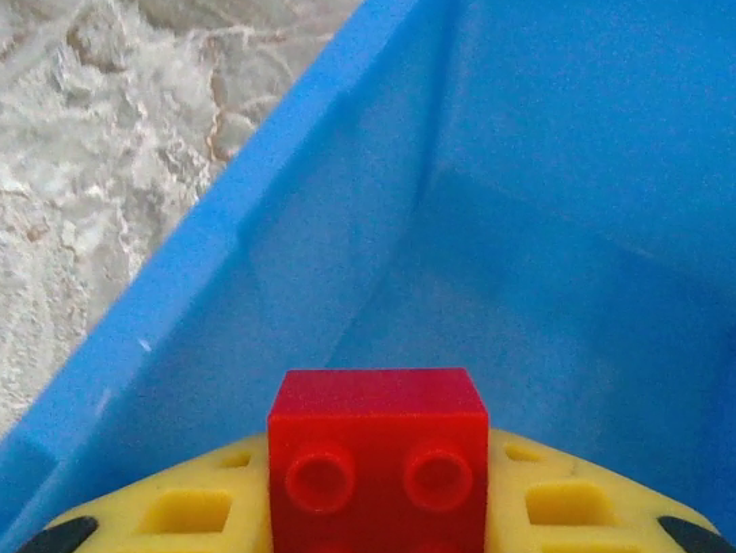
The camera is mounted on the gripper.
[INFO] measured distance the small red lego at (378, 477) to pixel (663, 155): 14.9 centimeters
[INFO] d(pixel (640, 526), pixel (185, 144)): 22.3 centimeters
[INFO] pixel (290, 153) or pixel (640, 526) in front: pixel (640, 526)
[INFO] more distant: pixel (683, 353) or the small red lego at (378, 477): pixel (683, 353)
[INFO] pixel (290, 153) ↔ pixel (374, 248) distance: 9.2 centimeters
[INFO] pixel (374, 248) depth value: 18.6 centimeters
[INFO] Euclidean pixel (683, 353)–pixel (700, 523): 15.0 centimeters
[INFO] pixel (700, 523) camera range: 6.2 centimeters
